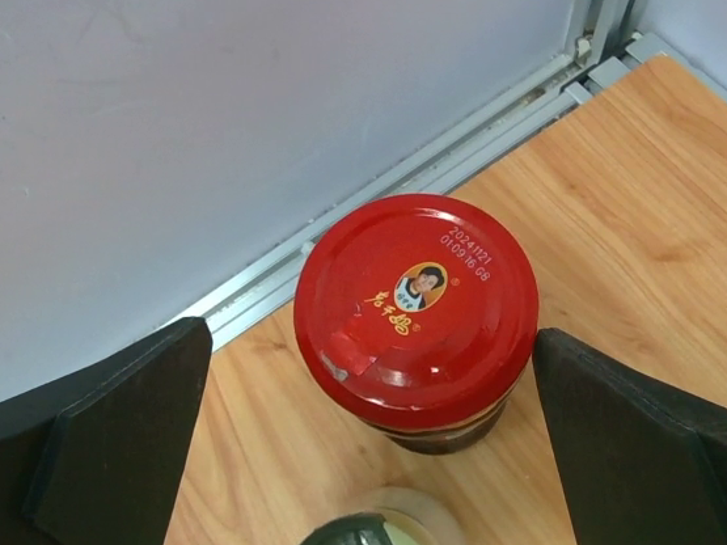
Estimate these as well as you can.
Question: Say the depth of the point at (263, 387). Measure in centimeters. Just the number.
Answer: 29

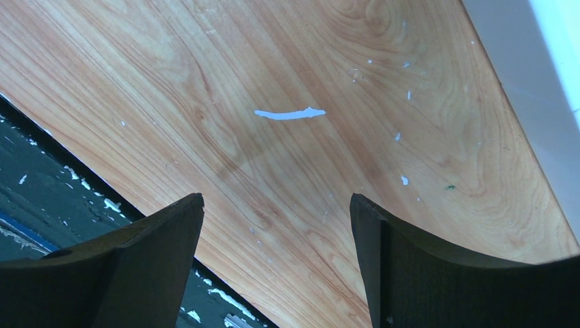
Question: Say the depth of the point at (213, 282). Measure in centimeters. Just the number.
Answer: 21

